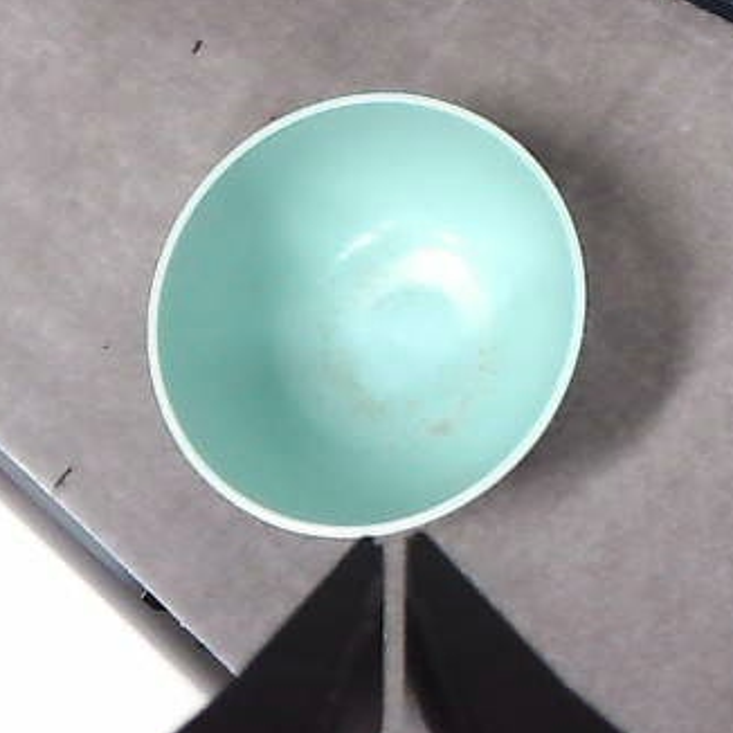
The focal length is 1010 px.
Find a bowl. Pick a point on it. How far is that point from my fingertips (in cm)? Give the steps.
Where the fingertips would meet: pixel (397, 568), depth ≈ 12.3 cm
Bowl: pixel (367, 315), depth ≈ 31.9 cm
Forward = object depth − fingertip depth = 31.9 − 12.3 = 19.6 cm
Right of the fingertips ≈ -0.8 cm
Down from the fingertips ≈ -3.3 cm
Total distance = √(forward² + right² + down²) = √(19.6² + (-0.8)² + (-3.3)²) = 19.9 cm
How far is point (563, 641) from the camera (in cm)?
28.5
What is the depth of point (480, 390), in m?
0.302
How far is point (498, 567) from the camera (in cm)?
29.5
